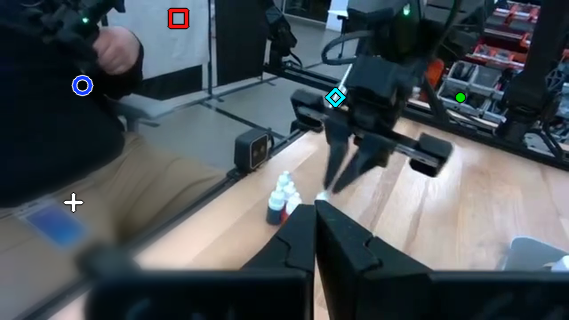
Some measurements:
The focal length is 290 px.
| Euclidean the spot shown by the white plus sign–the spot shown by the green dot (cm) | 235.6 |
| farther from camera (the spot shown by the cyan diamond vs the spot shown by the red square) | spot shown by the red square |
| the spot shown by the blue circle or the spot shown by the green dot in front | spot shown by the blue circle |
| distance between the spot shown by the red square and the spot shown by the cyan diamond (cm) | 198.6 |
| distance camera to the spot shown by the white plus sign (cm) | 57.6 |
